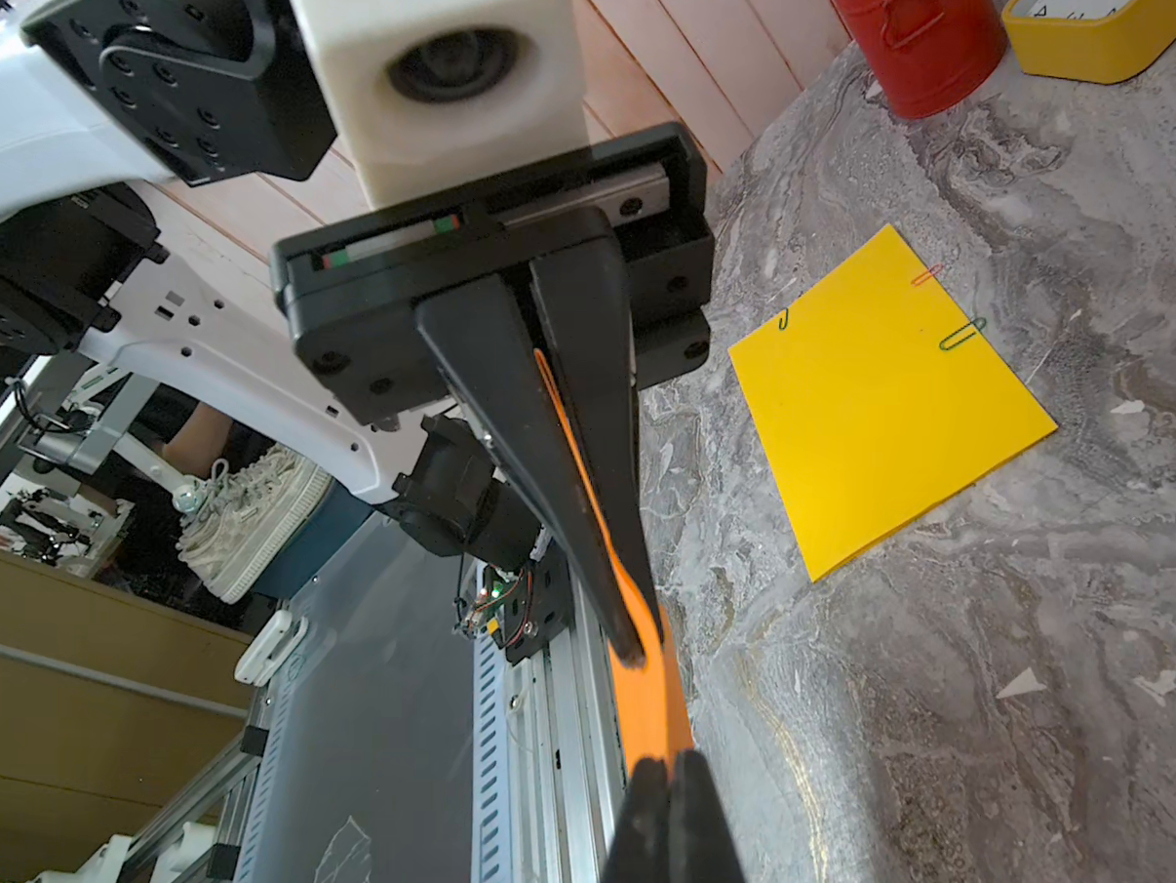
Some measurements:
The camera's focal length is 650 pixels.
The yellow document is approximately 6.0 inches in width.
